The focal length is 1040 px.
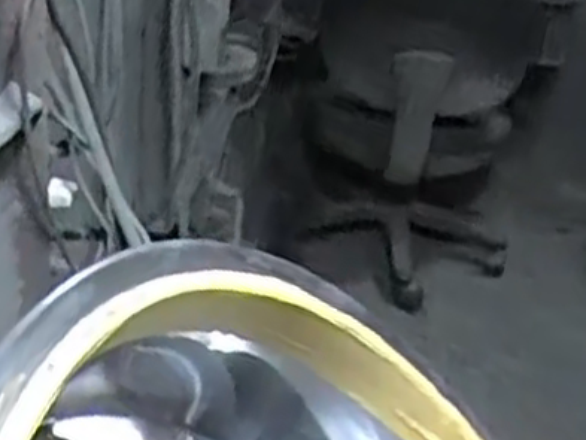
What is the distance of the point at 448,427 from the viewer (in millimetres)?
538

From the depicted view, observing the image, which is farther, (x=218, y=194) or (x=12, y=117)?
(x=218, y=194)

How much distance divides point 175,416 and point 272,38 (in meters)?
1.29

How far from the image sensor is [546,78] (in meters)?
1.94

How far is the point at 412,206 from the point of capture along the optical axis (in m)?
2.08

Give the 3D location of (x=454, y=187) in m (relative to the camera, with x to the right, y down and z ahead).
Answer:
(0.312, -0.064, 2.069)

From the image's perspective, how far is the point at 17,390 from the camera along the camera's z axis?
29.9 centimetres

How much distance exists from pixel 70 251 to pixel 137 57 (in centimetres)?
38.1

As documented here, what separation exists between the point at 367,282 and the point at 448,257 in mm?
363

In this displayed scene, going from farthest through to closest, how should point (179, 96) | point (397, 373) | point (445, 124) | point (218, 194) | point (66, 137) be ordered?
point (445, 124) → point (218, 194) → point (179, 96) → point (66, 137) → point (397, 373)

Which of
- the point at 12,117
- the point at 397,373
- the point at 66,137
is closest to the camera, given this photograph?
the point at 397,373

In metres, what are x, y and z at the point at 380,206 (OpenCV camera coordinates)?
(0.173, -0.027, 2.093)

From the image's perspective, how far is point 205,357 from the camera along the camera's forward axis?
0.49 meters

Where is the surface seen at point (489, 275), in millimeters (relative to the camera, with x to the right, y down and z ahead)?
(384, 108, 2102)

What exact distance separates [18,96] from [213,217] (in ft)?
2.71

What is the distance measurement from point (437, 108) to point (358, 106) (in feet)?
0.46

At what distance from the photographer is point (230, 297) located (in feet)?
1.38

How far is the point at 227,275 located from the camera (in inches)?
16.42

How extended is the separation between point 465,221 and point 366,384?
1.67m

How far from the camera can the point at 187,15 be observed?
1.23 m

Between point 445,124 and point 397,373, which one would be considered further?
point 445,124

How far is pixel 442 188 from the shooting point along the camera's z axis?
2.06 metres

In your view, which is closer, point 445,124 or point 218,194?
point 218,194
